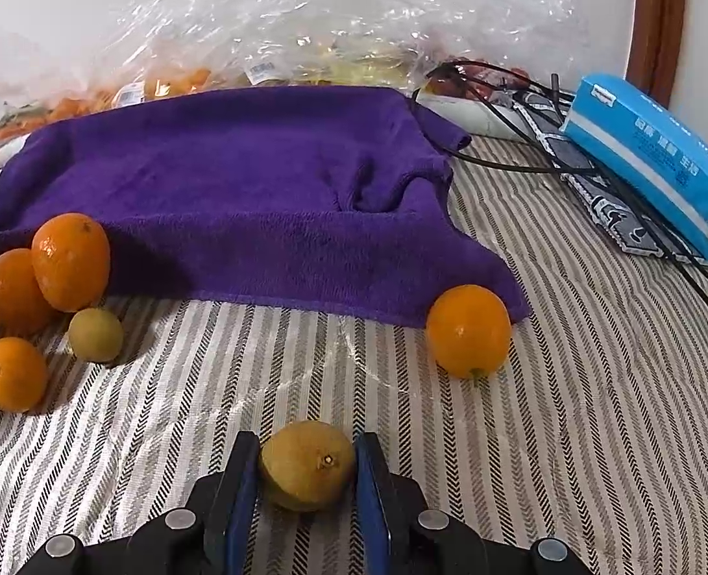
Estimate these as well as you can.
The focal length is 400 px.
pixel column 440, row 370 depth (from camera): 6 in
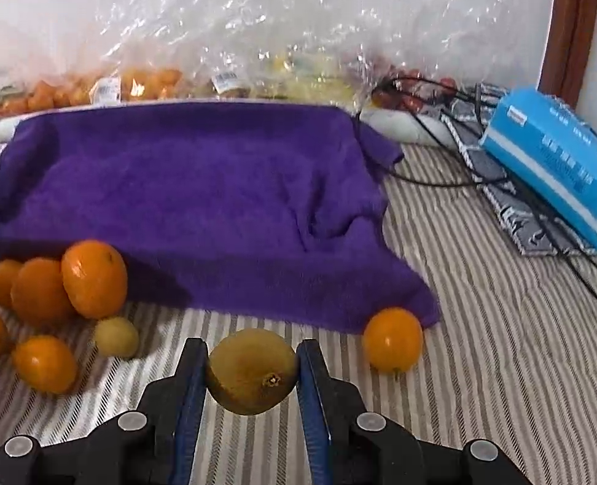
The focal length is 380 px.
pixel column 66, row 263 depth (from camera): 7 in
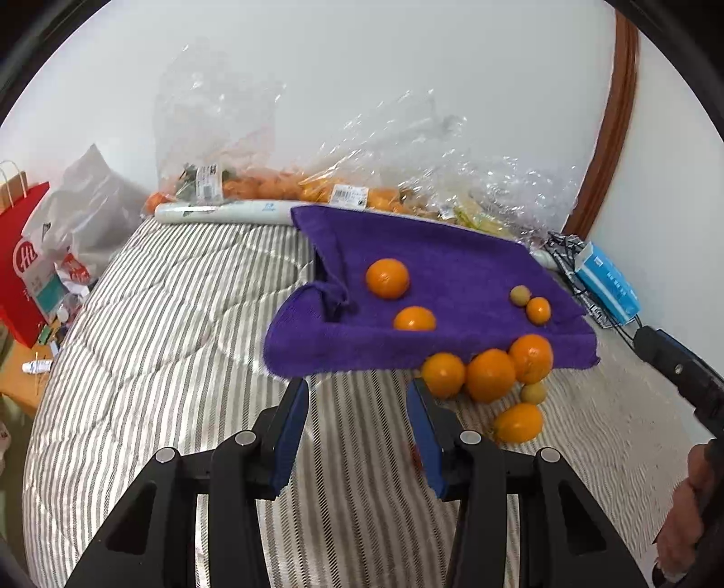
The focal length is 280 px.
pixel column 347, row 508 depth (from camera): 5 in
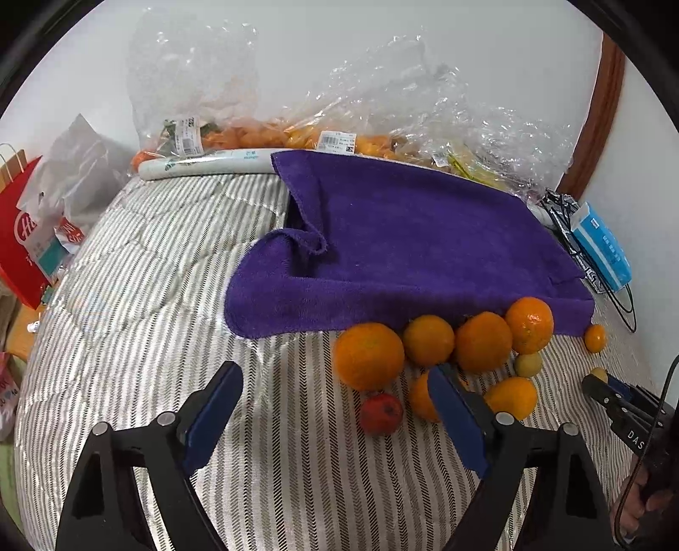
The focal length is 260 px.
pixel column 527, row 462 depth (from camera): 2 in
